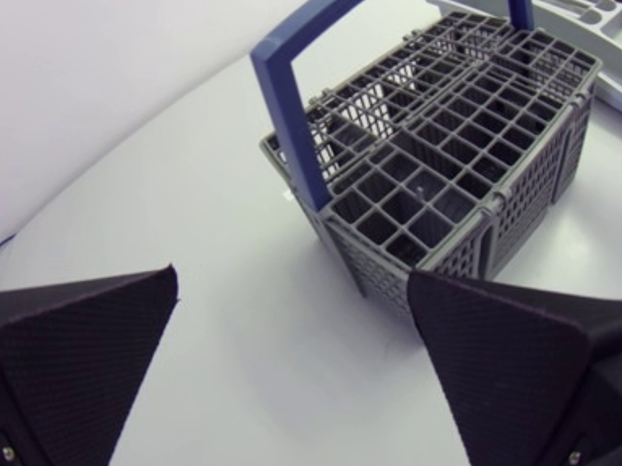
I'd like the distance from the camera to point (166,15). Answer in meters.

0.512 m

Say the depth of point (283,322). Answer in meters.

0.298 m

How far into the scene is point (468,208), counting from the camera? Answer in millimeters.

167 mm

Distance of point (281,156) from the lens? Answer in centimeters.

22.7 cm

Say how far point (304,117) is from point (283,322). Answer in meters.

0.193 m

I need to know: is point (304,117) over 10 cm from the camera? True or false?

true

